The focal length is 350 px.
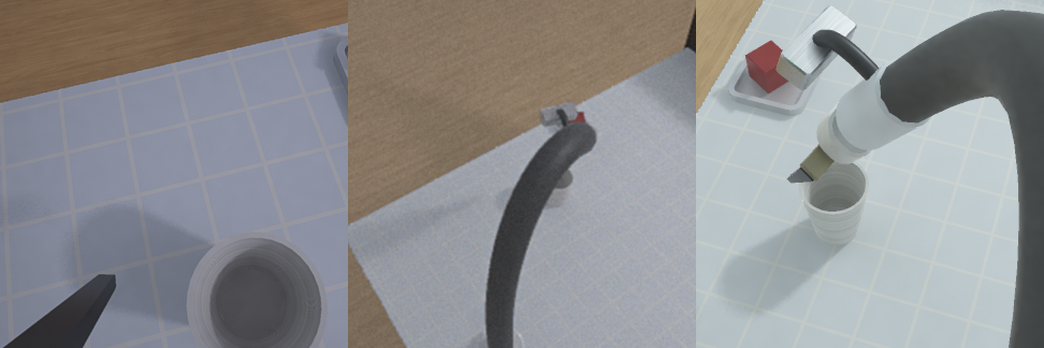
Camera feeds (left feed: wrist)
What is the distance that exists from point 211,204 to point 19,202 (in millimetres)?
155

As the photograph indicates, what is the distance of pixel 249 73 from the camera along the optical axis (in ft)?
1.029

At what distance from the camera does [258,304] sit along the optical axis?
244 millimetres

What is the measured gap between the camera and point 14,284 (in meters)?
0.284

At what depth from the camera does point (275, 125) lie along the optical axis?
0.293 m

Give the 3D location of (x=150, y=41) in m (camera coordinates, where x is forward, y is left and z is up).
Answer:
(1.162, 0.071, 0.427)

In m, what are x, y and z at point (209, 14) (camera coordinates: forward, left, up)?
(1.164, -0.120, 0.528)

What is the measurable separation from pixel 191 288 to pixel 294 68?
0.223 meters

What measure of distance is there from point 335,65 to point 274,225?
0.521ft

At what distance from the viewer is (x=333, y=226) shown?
0.257m

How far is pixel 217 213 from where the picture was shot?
276 millimetres

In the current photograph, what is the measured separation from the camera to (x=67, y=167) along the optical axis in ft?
1.020

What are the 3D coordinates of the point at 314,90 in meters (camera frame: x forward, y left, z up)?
(0.298, -0.124, 0.074)

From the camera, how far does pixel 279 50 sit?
1.040 feet

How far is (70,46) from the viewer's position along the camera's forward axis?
1.203 metres
